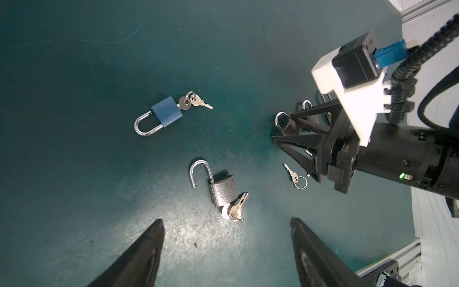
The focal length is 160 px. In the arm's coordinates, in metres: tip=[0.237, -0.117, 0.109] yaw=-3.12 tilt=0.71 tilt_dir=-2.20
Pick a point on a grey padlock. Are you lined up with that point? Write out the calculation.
Grey padlock: pixel (222, 190)
Spot straight below the gripper: (182, 191)
Offset right in the picture ≈ 0.046 m
Offset up in the picture ≈ -0.001 m
Picture right, in the arm's axes = (cos(yaw), sin(yaw)) = (cos(-3.12), sin(-3.12)) = (-1.000, -0.022)
Picture up, in the arm's axes = (-sin(yaw), cos(yaw)) = (0.022, -1.000)
Move = offset right × picture right + offset up × picture up = 0.046 × (-1.000, -0.022) + (-0.001) × (0.022, -1.000) = (-0.046, 0.000) m
New position = tip + move = (0.237, -0.117) + (-0.046, 0.000) = (0.191, -0.117) m
Distance to move = √((-0.046)² + 0.000²) = 0.046 m
Lined up (within 0.02 m)? 0.046 ≥ 0.02, so no
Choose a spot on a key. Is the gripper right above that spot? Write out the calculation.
Key: pixel (184, 104)
Spot straight below the gripper: (182, 191)
Offset right in the picture ≈ -0.001 m
Offset up in the picture ≈ 0.094 m
Picture right, in the arm's axes = (cos(yaw), sin(yaw)) = (cos(-3.12), sin(-3.12)) = (-1.000, -0.022)
Picture up, in the arm's axes = (-sin(yaw), cos(yaw)) = (0.022, -1.000)
Move = offset right × picture right + offset up × picture up = -0.001 × (-1.000, -0.022) + 0.094 × (0.022, -1.000) = (0.003, -0.094) m
New position = tip + move = (0.237, -0.117) + (0.003, -0.094) = (0.240, -0.211) m
Distance to move = √(0.003² + (-0.094)²) = 0.094 m
Lined up (within 0.02 m)? 0.094 ≥ 0.02, so no
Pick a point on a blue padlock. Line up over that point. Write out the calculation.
Blue padlock: pixel (166, 113)
Spot straight below the gripper: (182, 191)
Offset right in the picture ≈ -0.021 m
Offset up in the picture ≈ 0.080 m
Picture right, in the arm's axes = (cos(yaw), sin(yaw)) = (cos(-3.12), sin(-3.12)) = (-1.000, -0.022)
Picture up, in the arm's axes = (-sin(yaw), cos(yaw)) = (0.022, -1.000)
Move = offset right × picture right + offset up × picture up = -0.021 × (-1.000, -0.022) + 0.080 × (0.022, -1.000) = (0.023, -0.080) m
New position = tip + move = (0.237, -0.117) + (0.023, -0.080) = (0.260, -0.197) m
Distance to move = √(0.023² + (-0.080)²) = 0.083 m
Lined up before moving (within 0.02 m)? 0.083 ≥ 0.02, so no
